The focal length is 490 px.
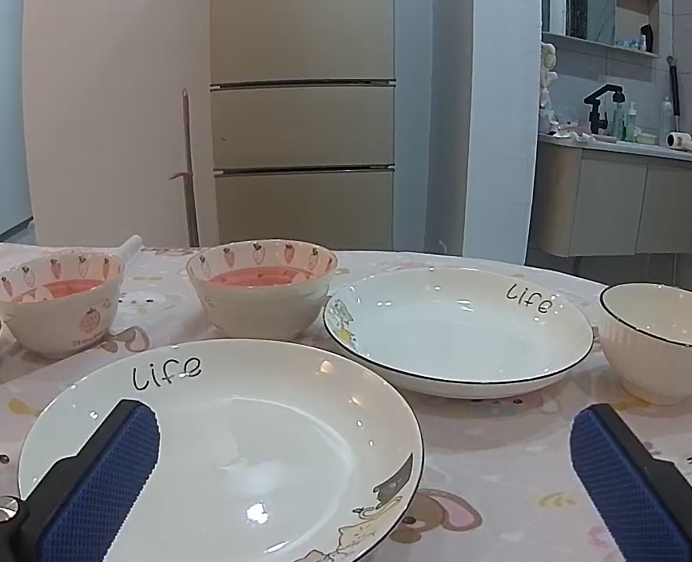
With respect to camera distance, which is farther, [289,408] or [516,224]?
[516,224]

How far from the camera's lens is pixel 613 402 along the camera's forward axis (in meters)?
0.29

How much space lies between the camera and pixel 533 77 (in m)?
1.38

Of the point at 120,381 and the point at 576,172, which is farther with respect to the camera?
the point at 576,172

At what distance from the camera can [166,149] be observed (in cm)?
174.5

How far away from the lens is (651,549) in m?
0.06

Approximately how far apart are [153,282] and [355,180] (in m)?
0.94

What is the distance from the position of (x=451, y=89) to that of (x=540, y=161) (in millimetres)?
401

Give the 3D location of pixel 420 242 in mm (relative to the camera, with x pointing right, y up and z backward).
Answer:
(310, 160, -2023)

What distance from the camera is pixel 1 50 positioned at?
275.2 centimetres

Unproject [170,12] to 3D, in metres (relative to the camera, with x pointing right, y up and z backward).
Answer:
(-0.670, 1.005, -1.568)

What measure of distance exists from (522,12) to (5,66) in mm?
3632

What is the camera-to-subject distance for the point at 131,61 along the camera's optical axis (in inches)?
63.68

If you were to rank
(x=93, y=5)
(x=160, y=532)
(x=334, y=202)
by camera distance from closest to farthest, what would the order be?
1. (x=160, y=532)
2. (x=334, y=202)
3. (x=93, y=5)

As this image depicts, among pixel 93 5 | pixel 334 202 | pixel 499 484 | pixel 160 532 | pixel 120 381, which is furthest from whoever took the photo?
pixel 93 5

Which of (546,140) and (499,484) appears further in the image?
(546,140)

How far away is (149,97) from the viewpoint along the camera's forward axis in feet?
5.49

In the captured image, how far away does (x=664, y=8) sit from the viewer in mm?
1673

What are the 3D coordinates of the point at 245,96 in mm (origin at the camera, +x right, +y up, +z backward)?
(-279, 507, -1267)

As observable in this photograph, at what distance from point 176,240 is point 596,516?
1855 millimetres

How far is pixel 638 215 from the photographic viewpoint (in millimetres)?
1582

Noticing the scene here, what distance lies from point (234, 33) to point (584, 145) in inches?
45.28

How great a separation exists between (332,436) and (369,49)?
48.36 inches
